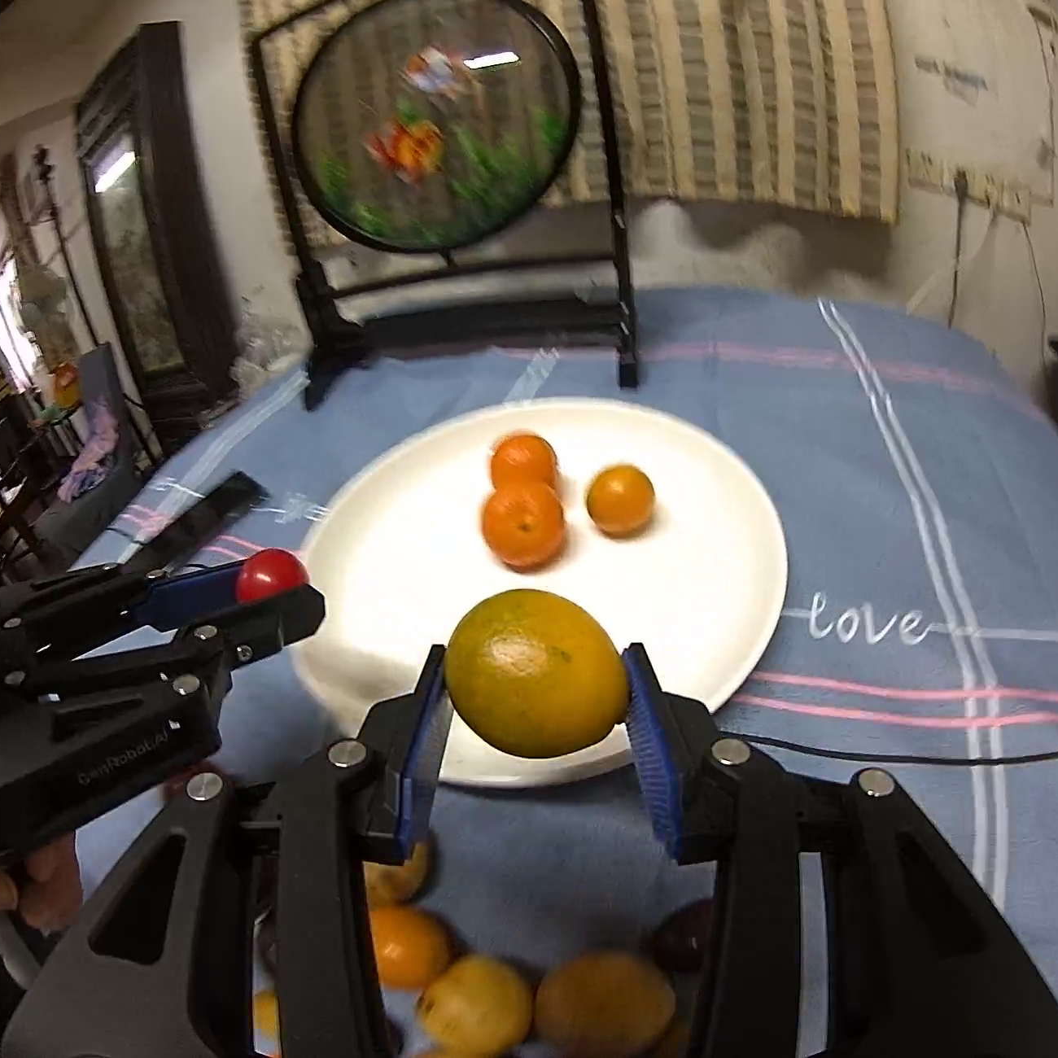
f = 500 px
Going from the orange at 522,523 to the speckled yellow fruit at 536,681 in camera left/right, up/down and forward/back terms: 8 mm right, 33 mm down and 152 mm back.
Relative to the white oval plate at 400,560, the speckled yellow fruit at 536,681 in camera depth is closer.
